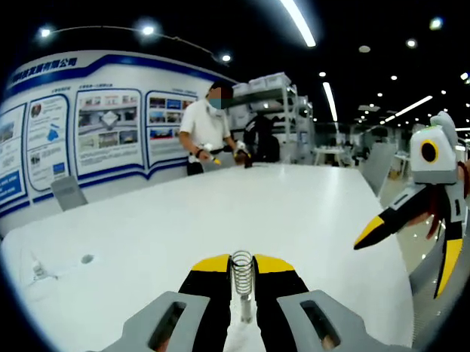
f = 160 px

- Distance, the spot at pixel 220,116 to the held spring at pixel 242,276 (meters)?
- ~1.51 m
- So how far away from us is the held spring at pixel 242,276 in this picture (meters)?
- It's about 0.11 m away.
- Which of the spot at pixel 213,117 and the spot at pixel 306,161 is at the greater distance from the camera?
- The spot at pixel 306,161 is deeper.
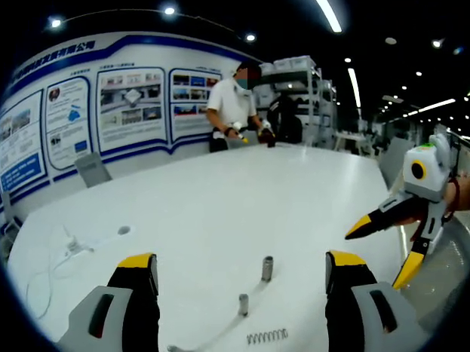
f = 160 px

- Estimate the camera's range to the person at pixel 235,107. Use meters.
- The camera is 1.38 m from the person at pixel 235,107.
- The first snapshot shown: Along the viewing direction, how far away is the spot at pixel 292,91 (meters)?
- The camera is 2.15 m from the spot at pixel 292,91.
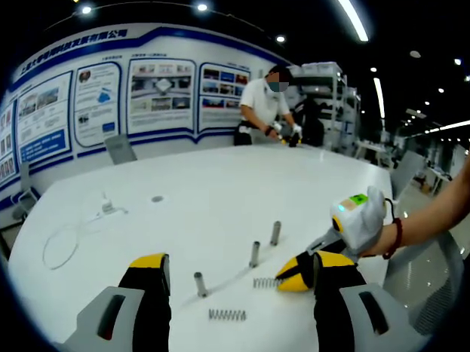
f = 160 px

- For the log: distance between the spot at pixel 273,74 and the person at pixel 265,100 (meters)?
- Roughly 0.29 m in a straight line.
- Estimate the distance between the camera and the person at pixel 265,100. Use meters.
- I'd estimate 1.43 m.
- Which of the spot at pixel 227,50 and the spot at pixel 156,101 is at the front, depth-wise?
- The spot at pixel 156,101 sits closer.
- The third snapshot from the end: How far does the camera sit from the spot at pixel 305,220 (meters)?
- Somewhere near 0.41 m.
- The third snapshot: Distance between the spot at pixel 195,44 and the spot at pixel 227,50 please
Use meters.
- roughly 0.58 m
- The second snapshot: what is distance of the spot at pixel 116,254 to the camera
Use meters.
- Roughly 0.25 m.
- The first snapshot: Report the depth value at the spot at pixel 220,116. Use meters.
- Roughly 1.46 m from the viewpoint.
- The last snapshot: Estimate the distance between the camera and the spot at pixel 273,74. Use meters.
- It's about 1.23 m away.
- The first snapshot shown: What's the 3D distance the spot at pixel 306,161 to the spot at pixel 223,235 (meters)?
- That's roughly 3.22 m.
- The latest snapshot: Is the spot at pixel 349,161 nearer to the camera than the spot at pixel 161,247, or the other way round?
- I'd say the spot at pixel 161,247.
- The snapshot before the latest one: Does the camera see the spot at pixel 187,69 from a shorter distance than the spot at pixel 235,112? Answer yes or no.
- no
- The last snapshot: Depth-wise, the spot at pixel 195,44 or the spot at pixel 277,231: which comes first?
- The spot at pixel 277,231, I think.
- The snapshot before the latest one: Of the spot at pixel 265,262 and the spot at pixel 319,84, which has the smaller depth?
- Pretty sure it's the spot at pixel 265,262.
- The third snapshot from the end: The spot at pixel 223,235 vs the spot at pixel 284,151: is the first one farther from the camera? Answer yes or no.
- no
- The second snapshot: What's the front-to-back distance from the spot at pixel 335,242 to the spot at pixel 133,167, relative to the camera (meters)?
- About 1.49 m further away.
